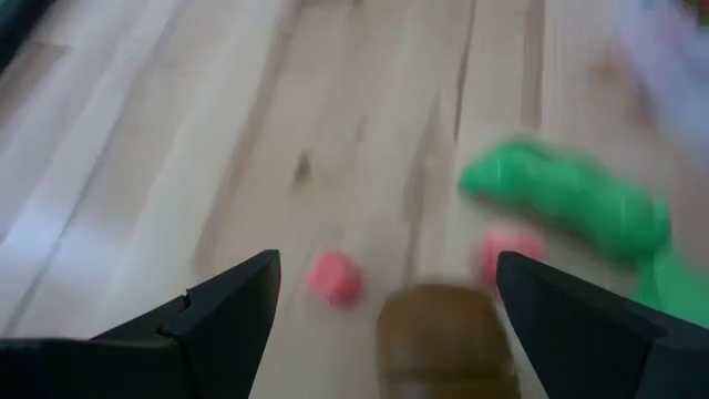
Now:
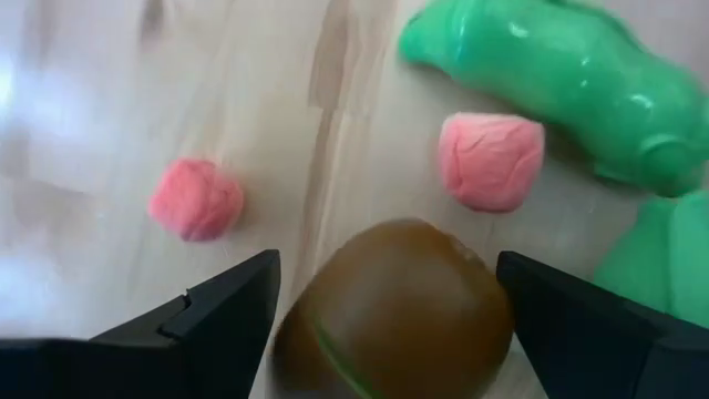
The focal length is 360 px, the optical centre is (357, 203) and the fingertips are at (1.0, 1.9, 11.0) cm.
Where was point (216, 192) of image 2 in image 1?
[351, 271]
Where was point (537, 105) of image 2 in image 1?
[552, 214]
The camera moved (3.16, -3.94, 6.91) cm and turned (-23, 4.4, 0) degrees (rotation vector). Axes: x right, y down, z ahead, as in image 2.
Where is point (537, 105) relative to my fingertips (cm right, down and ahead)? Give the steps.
In image 1: (552, 214)
Lens distortion: small
Without the rotation = (552, 214) rotated by (23, -4.4, 0) degrees = (530, 66)
Parallax in y = 66 − 105 = -39 px
Pixels from centre = 66 − 203 = -137 px
Depth = (focal length × move down − pixels from centre × move ahead) / parallax = (360 × (-3.94) − (-137) × 6.91) / (-39) = (-1418.4 − (-946.67)) / (-39) = -471.73 / (-39) = 12.1 cm
Right of the camera = (x − centre x) × depth / focal length = (537 − 357) × 12.1 / 360 = 6.0 cm
Down from the camera = (y − centre y) × depth / focal length = (105 − 203) × 12.1 / 360 = -3.3 cm
From the fingertips = (right, down, depth) − fingertips = (6.0, -3.3, 12.1) − (1.0, 1.9, 11.0) = (5.0, -5.2, 1.1) cm
Would the fingertips close on that exact spot? no
